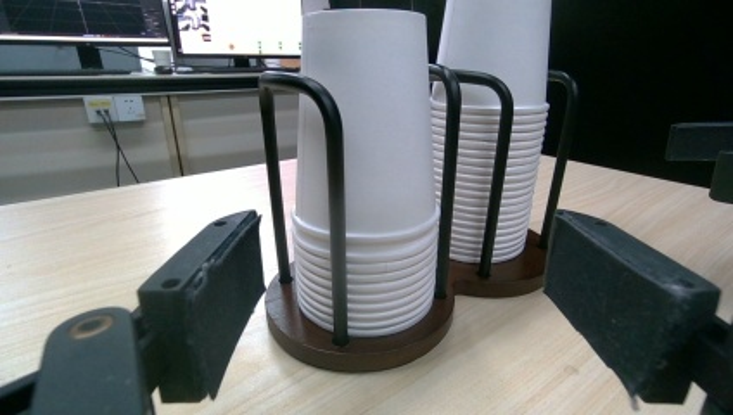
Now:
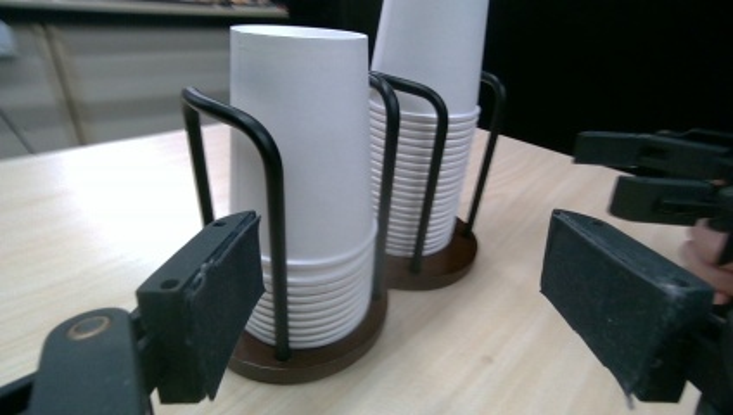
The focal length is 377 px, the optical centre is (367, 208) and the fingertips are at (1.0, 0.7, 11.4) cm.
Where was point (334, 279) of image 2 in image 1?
[396, 257]
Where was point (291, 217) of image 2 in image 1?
[351, 187]
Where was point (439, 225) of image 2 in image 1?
[510, 229]
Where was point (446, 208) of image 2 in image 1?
[517, 210]
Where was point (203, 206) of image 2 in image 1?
[273, 208]
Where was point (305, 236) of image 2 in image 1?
[365, 207]
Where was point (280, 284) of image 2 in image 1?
[339, 260]
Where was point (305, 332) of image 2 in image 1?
[364, 317]
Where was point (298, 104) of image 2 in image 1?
[359, 73]
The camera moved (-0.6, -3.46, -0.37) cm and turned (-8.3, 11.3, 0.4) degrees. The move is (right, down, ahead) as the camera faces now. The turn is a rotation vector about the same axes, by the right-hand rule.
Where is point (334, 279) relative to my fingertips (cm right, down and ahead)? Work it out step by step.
Match in image 1: (396, 257)
Lens distortion: small
Without the rotation = (396, 257) rotated by (8.3, -11.3, -0.4) degrees = (321, 202)
Parallax in y = 202 - 279 = -77 px
Pixels from centre = 202 - 208 = -6 px
Depth = (focal length · move down - pixels from centre · move ahead) / parallax = (377 · (-3.46) - (-6) · (-0.37)) / (-77) = (-1304.42 - 2.22) / (-77) = -1306.64 / (-77) = 17.0 cm
Right of the camera = (x - centre x) · depth / focal length = (334 - 367) · 17.0 / 377 = -1.5 cm
Down from the camera = (y - centre y) · depth / focal length = (279 - 208) · 17.0 / 377 = 3.2 cm
Offset = (right, down, depth) - fingertips = (-1.5, 3.2, 17.0) - (1.0, 0.7, 11.4) = (-2.5, 2.5, 5.6) cm
Would closing now pinch that exact spot? no
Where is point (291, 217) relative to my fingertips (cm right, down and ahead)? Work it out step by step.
Match in image 1: (351, 187)
Lens distortion: small
Without the rotation = (351, 187) rotated by (8.3, -11.3, -0.4) degrees = (273, 130)
Parallax in y = 130 - 217 = -87 px
Pixels from centre = 130 - 208 = -78 px
Depth = (focal length · move down - pixels from centre · move ahead) / parallax = (377 · (-3.46) - (-78) · (-0.37)) / (-87) = (-1304.42 - 28.86) / (-87) = -1333.28 / (-87) = 15.3 cm
Right of the camera = (x - centre x) · depth / focal length = (291 - 367) · 15.3 / 377 = -3.1 cm
Down from the camera = (y - centre y) · depth / focal length = (217 - 208) · 15.3 / 377 = 0.4 cm
Offset = (right, down, depth) - fingertips = (-3.1, 0.4, 15.3) - (1.0, 0.7, 11.4) = (-4.1, -0.3, 3.9) cm
Would closing now pinch that exact spot? no
